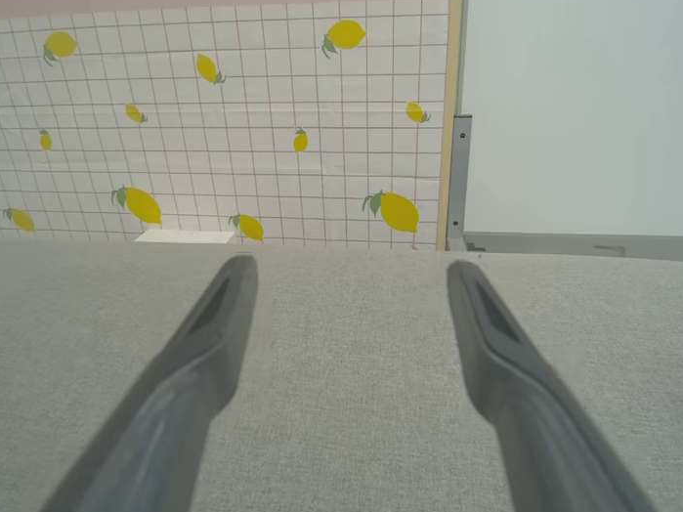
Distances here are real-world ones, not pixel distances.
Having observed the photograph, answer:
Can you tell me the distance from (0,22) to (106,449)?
1239 mm

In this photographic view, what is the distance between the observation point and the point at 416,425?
0.981ft

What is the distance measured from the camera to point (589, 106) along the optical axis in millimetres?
1026

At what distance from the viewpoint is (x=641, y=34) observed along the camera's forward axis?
947 millimetres

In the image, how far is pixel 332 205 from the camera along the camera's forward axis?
41.17 inches

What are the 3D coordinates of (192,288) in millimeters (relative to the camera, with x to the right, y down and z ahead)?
(-140, 31, 454)

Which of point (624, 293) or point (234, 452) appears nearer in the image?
point (234, 452)

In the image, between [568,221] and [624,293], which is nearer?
[624,293]

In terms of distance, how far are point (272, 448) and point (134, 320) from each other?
0.612 feet

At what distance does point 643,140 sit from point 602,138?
8.6 centimetres

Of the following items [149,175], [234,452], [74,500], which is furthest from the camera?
[149,175]

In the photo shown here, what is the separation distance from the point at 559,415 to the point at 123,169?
1160 millimetres

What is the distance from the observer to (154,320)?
40.4 centimetres

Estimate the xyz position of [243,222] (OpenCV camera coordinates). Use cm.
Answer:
(-22.2, -7.6, 109.9)

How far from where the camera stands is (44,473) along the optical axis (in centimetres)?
28.1

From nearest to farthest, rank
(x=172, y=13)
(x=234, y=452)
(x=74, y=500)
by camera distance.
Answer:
1. (x=74, y=500)
2. (x=234, y=452)
3. (x=172, y=13)

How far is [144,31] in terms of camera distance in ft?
3.047

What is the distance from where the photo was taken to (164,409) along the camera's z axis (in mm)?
73

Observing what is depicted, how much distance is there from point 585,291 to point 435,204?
1.936 feet

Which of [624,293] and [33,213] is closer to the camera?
[624,293]

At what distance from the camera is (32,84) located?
1012 mm

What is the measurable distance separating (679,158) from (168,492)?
4.180 feet

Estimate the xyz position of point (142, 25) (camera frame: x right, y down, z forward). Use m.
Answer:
(-0.395, -0.457, 0.924)
